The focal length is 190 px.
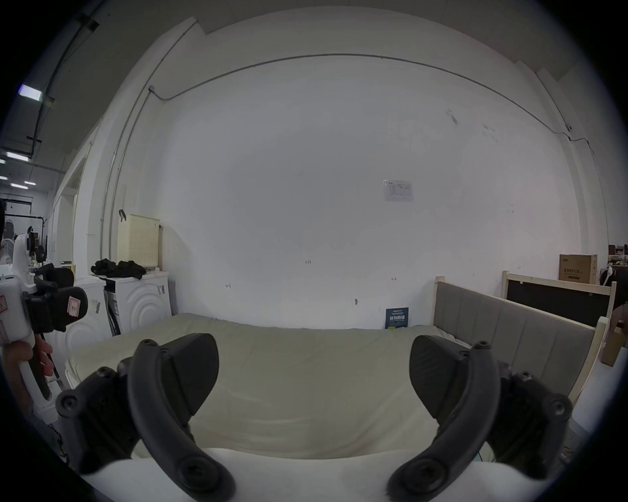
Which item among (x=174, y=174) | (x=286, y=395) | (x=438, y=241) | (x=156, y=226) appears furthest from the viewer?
(x=174, y=174)

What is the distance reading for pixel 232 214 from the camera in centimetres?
137.9

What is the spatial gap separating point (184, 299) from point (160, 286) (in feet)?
0.93

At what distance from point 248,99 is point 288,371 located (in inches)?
87.09

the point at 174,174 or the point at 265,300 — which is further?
the point at 174,174

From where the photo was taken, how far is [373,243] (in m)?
1.27

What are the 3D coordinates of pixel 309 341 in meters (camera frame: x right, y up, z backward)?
(-0.028, -0.535, -1.037)

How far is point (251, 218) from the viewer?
136.1 cm

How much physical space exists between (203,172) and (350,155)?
128.1 cm

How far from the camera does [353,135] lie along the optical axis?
1285 mm

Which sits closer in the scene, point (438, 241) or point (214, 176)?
point (438, 241)

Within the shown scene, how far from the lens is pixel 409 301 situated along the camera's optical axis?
1233 mm

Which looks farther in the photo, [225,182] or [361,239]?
[225,182]

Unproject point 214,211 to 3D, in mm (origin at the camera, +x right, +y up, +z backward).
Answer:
(-825, 329, -1399)

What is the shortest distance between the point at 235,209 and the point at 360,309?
1209 mm

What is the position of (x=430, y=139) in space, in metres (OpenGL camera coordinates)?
(0.996, 0.950, -1.217)

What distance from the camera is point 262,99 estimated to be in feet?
4.50

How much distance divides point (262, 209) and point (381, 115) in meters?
1.28

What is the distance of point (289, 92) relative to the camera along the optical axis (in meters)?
1.35

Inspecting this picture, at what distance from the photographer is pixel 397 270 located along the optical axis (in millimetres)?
1248

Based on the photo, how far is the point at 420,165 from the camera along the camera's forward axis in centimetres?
123.0

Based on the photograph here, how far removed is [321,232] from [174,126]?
218.2 centimetres

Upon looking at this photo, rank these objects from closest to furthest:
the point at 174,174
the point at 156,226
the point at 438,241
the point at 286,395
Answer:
1. the point at 286,395
2. the point at 438,241
3. the point at 156,226
4. the point at 174,174
